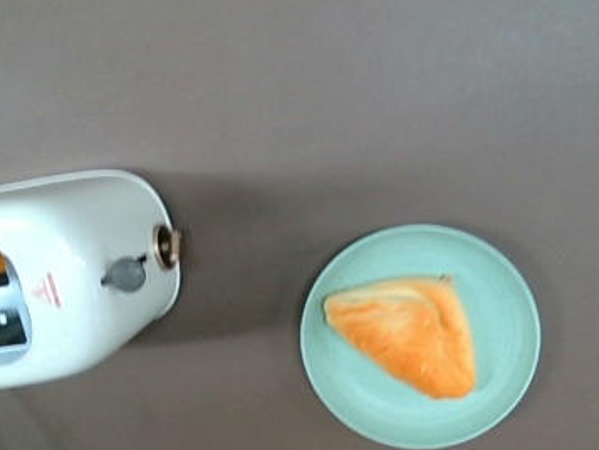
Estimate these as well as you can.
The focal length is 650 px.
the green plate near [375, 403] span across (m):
0.20
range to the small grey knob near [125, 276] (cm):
43
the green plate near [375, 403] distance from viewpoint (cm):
58
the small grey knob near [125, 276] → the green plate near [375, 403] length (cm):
26
